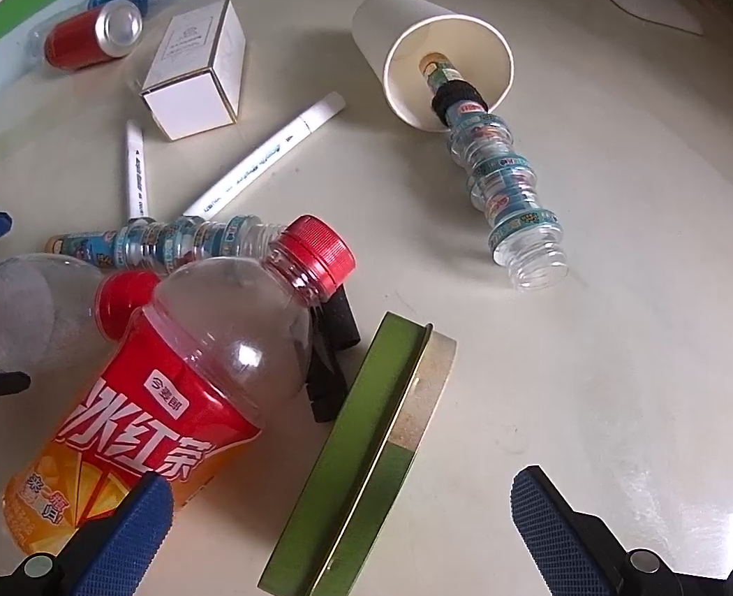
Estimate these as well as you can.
Between the shallow round green tin at (357, 468) and the point at (52, 380), the one that comes first in depth is the shallow round green tin at (357, 468).
The Euclidean distance from the paper cup at (398, 41) to the shallow round green tin at (357, 468) measures 17.8 cm.
The round cream desk at (616, 390) lies at a distance from the iced-tea bottle at (170, 405) of about 17.2 cm.
